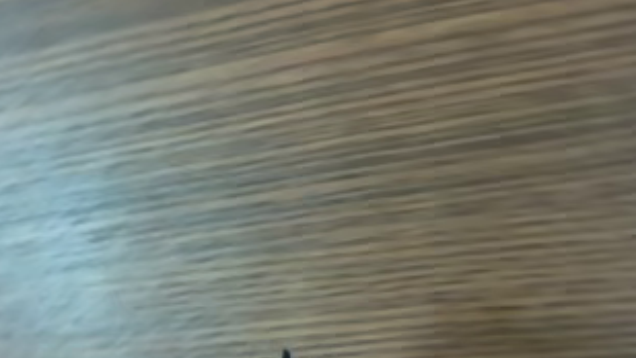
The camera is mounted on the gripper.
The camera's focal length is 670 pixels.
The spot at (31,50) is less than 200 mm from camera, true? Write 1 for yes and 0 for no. 1
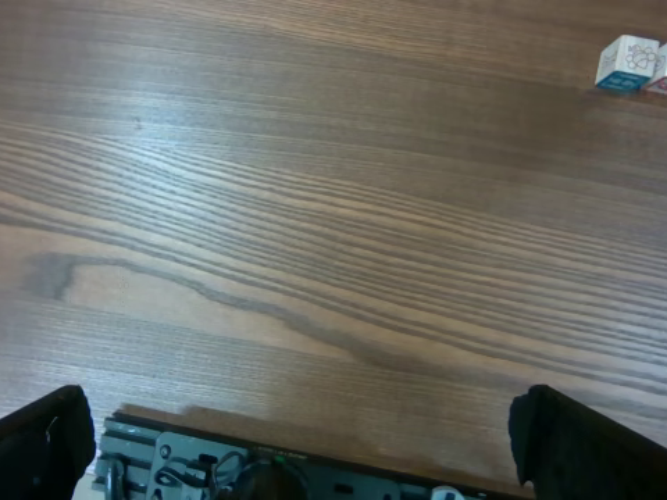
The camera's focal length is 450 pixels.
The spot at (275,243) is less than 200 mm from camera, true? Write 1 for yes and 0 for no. 0
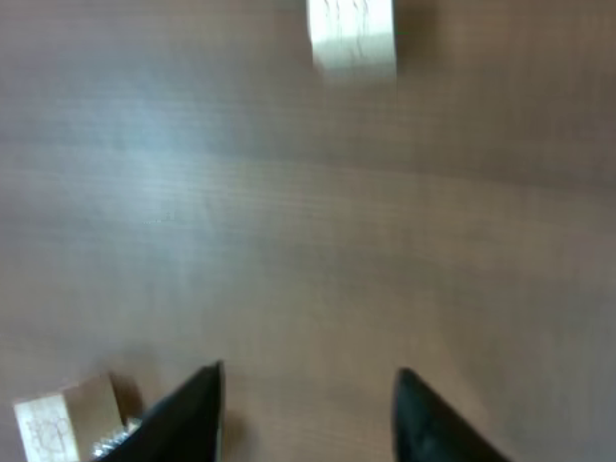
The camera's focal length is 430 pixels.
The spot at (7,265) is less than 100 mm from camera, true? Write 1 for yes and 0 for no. 0
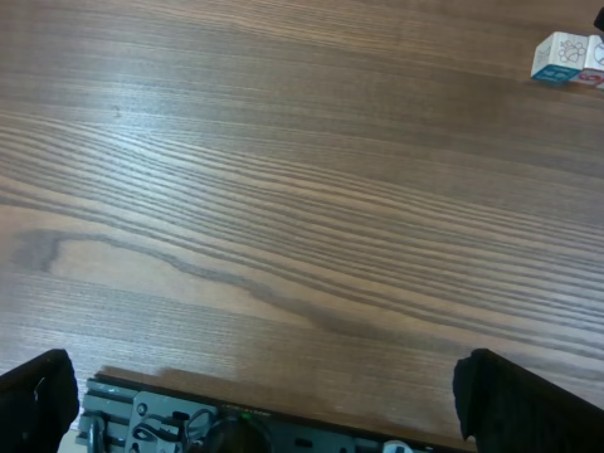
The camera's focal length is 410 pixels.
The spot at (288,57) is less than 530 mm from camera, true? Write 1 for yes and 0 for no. 1
